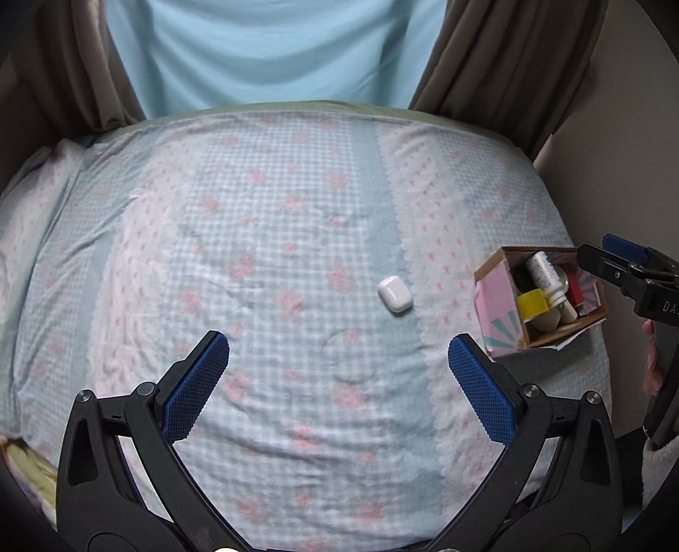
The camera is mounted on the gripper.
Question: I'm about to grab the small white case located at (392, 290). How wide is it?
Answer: About 5.9 centimeters, judging by the image.

